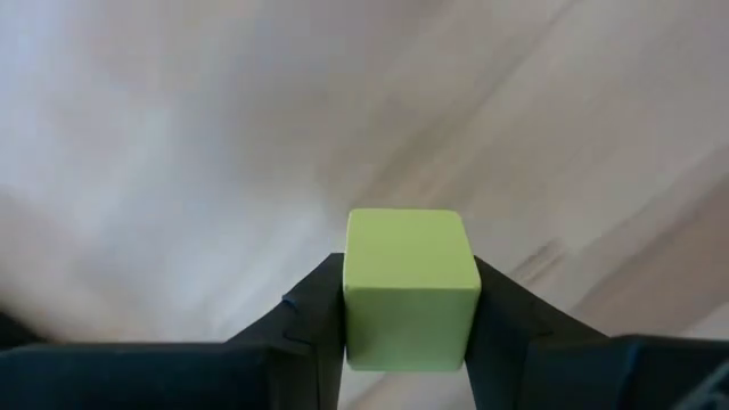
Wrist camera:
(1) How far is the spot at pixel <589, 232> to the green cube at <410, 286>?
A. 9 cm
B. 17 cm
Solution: A. 9 cm
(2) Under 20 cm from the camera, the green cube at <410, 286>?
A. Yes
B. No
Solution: A. Yes
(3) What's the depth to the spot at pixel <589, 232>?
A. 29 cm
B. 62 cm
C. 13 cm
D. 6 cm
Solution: C. 13 cm
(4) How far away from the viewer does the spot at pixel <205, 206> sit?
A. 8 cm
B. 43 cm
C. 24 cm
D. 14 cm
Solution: D. 14 cm
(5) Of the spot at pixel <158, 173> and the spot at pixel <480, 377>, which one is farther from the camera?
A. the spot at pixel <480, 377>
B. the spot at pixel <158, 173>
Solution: B. the spot at pixel <158, 173>
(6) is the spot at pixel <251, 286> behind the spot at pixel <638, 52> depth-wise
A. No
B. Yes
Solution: B. Yes
